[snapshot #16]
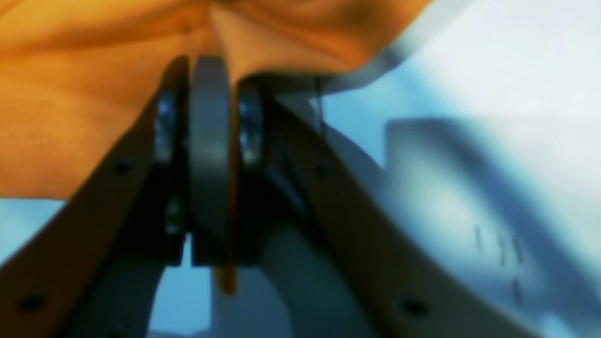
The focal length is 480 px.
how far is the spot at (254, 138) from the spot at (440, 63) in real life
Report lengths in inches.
1.6 inches.
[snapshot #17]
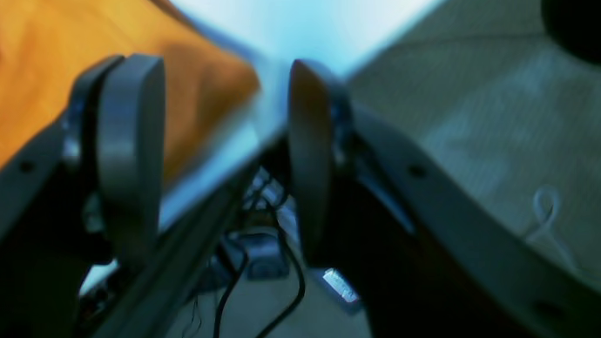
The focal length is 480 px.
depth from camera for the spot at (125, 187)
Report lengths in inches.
3.4 inches.
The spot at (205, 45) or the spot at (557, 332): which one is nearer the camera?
The spot at (557, 332).
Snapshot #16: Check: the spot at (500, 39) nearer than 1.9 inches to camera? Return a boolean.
False
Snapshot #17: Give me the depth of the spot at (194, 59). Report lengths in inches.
5.6 inches.
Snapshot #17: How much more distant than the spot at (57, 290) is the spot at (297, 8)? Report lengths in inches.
2.7 inches.
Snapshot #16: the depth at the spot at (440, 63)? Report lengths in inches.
3.9 inches.
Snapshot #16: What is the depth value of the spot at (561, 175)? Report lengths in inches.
4.0 inches.
